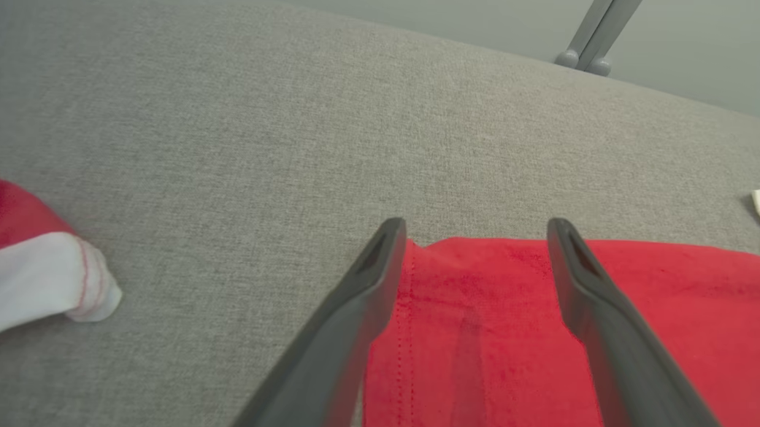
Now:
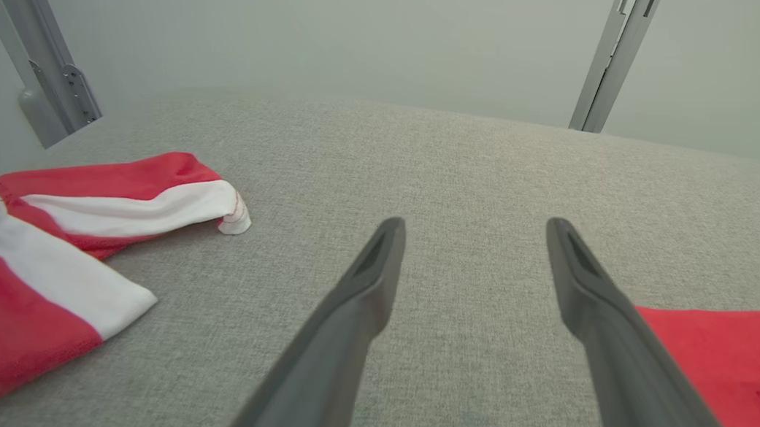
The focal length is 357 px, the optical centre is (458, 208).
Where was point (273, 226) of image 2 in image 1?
[160, 299]
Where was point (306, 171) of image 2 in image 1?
[214, 175]
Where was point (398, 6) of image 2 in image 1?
out of view
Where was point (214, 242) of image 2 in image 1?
[62, 339]
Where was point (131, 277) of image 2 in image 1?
out of view
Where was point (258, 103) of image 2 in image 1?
[138, 23]
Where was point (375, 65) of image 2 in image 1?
out of view
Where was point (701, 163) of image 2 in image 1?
[731, 143]
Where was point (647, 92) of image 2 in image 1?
[664, 19]
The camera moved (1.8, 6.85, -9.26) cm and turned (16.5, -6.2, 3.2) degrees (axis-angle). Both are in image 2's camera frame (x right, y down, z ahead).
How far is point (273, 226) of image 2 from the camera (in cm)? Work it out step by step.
Match in image 1: (160, 299)
Lens distortion: too large to triangulate
Depth ≈ 22.2 cm
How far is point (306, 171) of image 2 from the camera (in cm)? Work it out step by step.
Match in image 1: (214, 175)
Lens distortion: small
Without the rotation = (214, 175) rotated by (-16.5, 6.2, -3.2) degrees = (264, 290)
Shift in y = 290 − 171 = 119 px
Pixels from centre = 290 − 208 = 82 px
Depth = (focal length × move down − pixels from centre × move ahead) / shift = (357 × 6.85 − 82 × (-9.26)) / 119 = (2445.45 − (-759.32)) / 119 = 3204.77 / 119 = 26.9 cm
